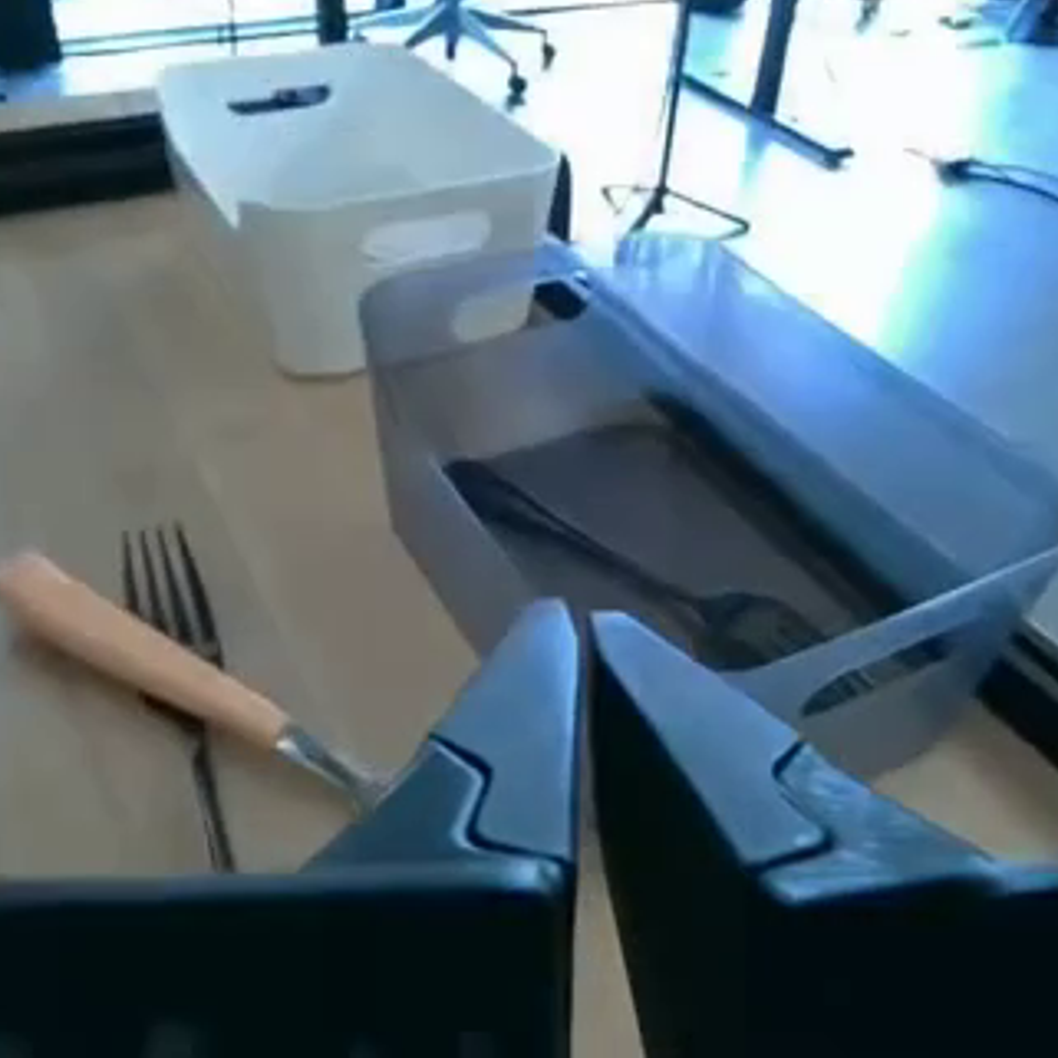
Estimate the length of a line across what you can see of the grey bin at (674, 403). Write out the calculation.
Real span ≈ 21.6 cm
Edge pixels: (372, 287), (967, 702)
Span in pixels = √((967 − 372)² + (702 − 287)²) = 725 px
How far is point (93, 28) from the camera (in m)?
3.33
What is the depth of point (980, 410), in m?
2.06
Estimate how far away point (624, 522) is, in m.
0.39
